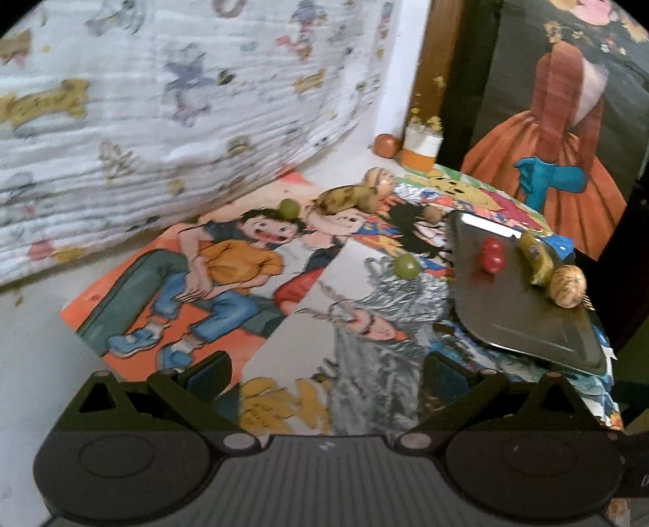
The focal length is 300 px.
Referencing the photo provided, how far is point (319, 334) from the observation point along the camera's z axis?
0.699 feet

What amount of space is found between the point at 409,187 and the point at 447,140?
1.594ft

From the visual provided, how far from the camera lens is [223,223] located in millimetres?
310

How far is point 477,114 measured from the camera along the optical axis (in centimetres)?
73.7

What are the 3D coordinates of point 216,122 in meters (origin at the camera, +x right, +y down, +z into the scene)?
(-0.101, -0.146, 0.236)

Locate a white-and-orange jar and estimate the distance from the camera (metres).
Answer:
(420, 148), 0.595 metres

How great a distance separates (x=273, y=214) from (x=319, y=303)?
0.523 ft

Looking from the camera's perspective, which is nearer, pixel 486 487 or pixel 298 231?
pixel 486 487

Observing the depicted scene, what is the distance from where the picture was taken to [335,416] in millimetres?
157

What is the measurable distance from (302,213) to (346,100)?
23.7cm

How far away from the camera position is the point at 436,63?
55.1 centimetres

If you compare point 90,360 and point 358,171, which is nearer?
point 90,360

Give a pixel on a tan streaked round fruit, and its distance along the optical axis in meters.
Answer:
[570,285], 0.274 meters

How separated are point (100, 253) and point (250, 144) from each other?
18.7cm

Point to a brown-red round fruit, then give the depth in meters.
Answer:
(385, 144), 0.651 meters

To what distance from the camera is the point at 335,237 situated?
13.22 inches

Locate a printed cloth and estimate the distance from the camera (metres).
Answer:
(162, 121), 0.188 metres

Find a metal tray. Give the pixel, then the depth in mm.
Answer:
(507, 316), 278 mm

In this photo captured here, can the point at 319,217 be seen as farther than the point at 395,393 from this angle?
Yes

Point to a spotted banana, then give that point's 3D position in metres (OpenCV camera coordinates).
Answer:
[344,198], at (0.024, -0.107, 0.380)

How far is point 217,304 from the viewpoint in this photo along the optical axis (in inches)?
8.68

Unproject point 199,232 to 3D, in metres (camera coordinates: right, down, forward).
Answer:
(-0.129, -0.049, 0.284)

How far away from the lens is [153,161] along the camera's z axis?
201 millimetres
